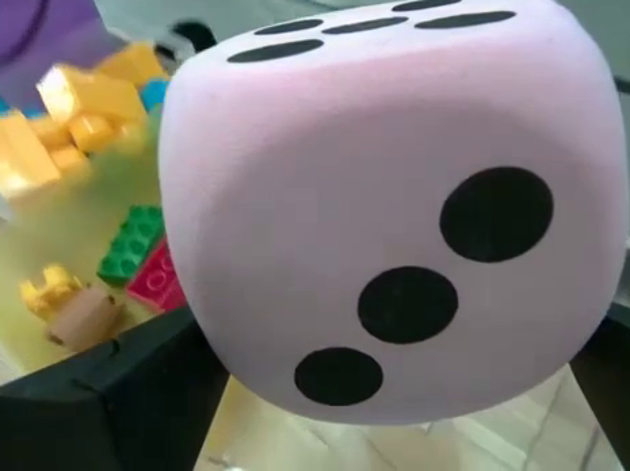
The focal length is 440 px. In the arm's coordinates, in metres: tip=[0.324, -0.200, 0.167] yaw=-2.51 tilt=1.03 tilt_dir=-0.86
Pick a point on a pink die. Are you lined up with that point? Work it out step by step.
Pink die: at (392, 146)
Where the gripper would land if it went straight down: (403, 303)
Gap right in the picture ≈ 0.001 m
Gap up in the picture ≈ -0.008 m (as if seen from straight overhead; perspective puts the point's pixel above the landing spot)
Picture right, in the arm's axes = (cos(yaw), sin(yaw)) = (cos(-2.51), sin(-2.51)) = (-0.807, -0.590)
Picture up, in the arm's axes = (-sin(yaw), cos(yaw)) = (0.590, -0.807)
Move = gap right * picture right + gap up * picture up = 0.001 * (-0.807, -0.590) + (-0.008) * (0.590, -0.807) = (-0.006, 0.006) m
Target = tip + move = (0.324, -0.200) + (-0.006, 0.006) = (0.318, -0.194) m
Length of the move = sqrt((-0.006)^2 + 0.006^2) = 0.008 m
Lined up (within 0.02 m)? 0.008 < 0.02, so yes
